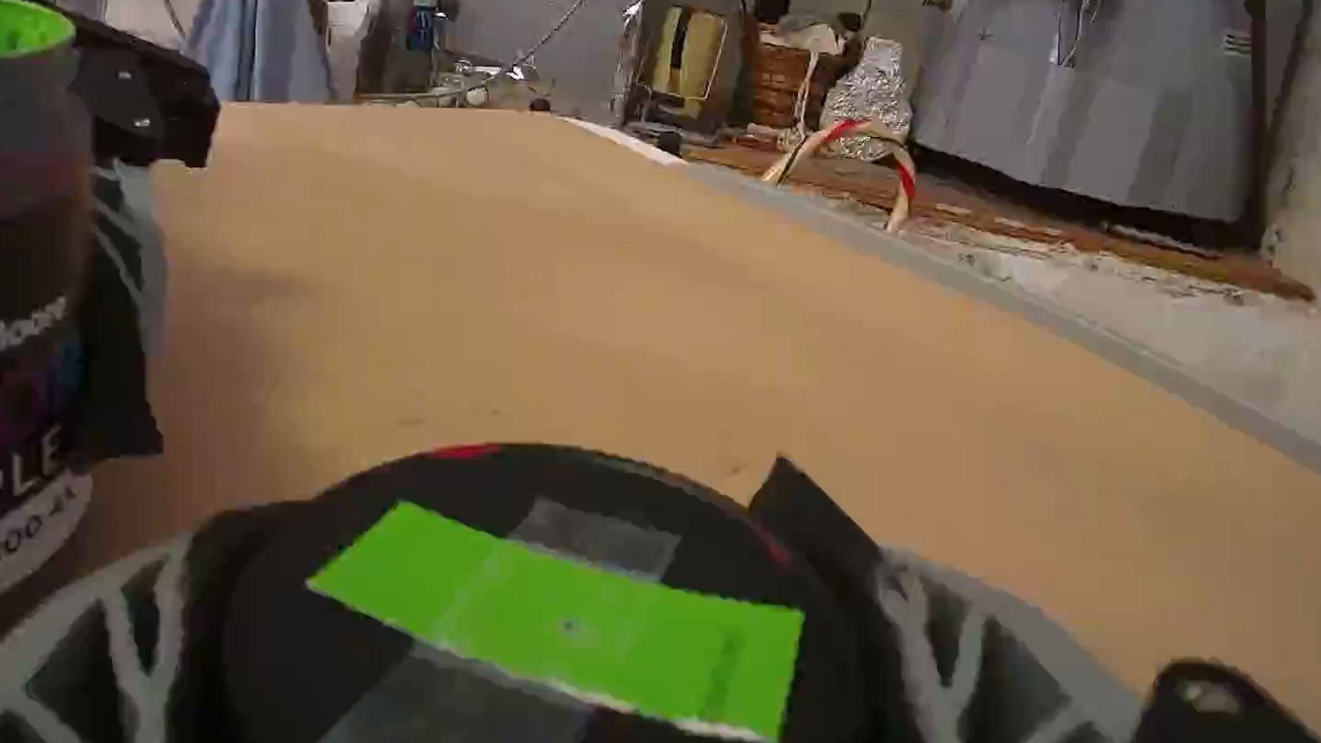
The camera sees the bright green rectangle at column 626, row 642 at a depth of 9 centimetres.
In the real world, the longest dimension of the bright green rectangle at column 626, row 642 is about 5 centimetres.
